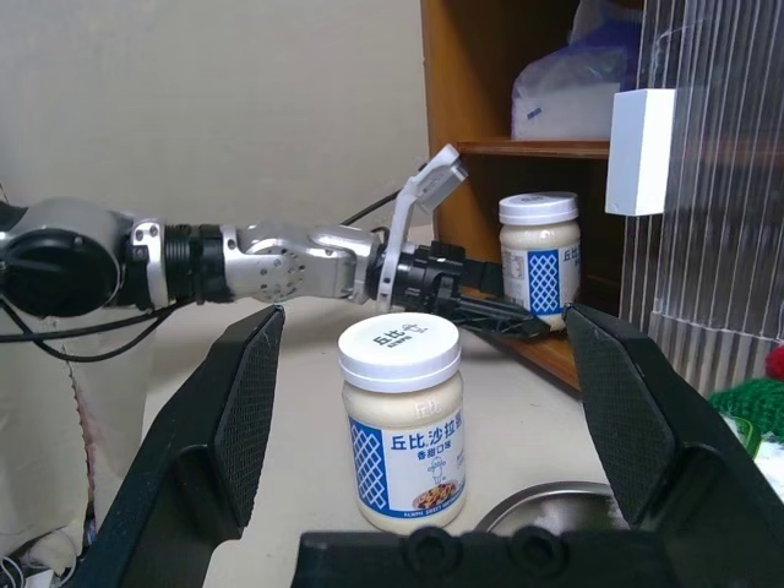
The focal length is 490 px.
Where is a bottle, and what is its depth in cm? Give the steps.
Position in the image: (398, 355)
Edge pixels: (349, 428), (461, 418)
Size in pixels = √((461 − 349)² + (428 − 418)²) = 112 px
Actual size ≈ 5.3 cm
Depth = focal length × actual size / size in pixels = 490 × 5.3 / 112 = 23.2 cm
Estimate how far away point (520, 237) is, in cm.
35.1
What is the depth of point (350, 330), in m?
0.242
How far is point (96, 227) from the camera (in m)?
0.300
